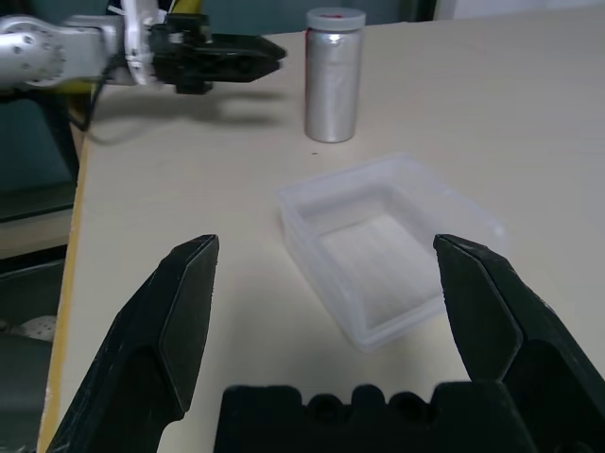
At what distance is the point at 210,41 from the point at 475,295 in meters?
0.31

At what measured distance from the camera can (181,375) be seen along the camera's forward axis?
0.09 m

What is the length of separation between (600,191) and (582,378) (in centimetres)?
27.3

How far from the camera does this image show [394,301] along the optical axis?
0.19m

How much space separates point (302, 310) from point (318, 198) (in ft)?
0.25

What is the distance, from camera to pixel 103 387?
0.07m

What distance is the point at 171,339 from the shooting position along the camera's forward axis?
0.08 metres

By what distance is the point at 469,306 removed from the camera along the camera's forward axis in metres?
0.10

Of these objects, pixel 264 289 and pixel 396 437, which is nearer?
pixel 396 437

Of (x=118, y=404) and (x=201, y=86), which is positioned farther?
(x=201, y=86)

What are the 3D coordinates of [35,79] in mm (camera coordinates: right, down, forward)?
(-217, -125, 310)

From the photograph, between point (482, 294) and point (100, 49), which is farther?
point (100, 49)

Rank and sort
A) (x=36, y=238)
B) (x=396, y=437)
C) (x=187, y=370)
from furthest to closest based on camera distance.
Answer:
(x=36, y=238) > (x=187, y=370) > (x=396, y=437)

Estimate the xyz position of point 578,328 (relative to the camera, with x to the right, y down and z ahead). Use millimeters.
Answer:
(138, 49, 179)

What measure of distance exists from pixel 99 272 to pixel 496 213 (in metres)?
0.25

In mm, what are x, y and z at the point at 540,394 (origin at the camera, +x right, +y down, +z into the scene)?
(50, 34, 75)

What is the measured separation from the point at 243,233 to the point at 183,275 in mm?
147

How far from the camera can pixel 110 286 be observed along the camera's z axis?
0.20m

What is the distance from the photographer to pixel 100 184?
0.29 meters

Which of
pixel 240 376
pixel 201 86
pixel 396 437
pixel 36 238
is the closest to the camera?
pixel 396 437

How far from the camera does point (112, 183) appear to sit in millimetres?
289

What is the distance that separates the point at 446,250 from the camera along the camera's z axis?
116mm

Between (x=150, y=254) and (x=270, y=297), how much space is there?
81 mm
